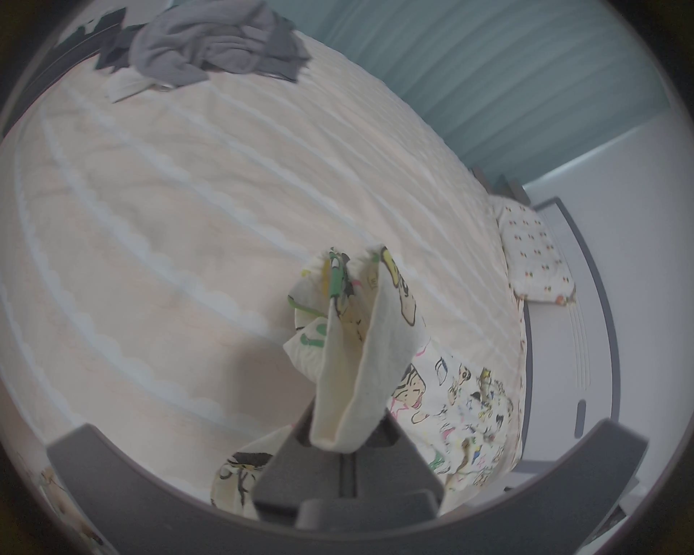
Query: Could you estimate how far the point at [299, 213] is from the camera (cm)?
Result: The z-distance from the camera to the point at [299, 213] is 18.8 centimetres.
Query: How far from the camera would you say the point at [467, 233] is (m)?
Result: The estimated depth of the point at [467, 233] from the camera is 0.467 metres.
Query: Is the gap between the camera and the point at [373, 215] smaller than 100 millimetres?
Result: No.
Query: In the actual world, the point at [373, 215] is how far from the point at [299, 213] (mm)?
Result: The actual distance between the point at [373, 215] and the point at [299, 213] is close to 110 millimetres.
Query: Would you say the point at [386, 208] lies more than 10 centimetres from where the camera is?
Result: Yes.
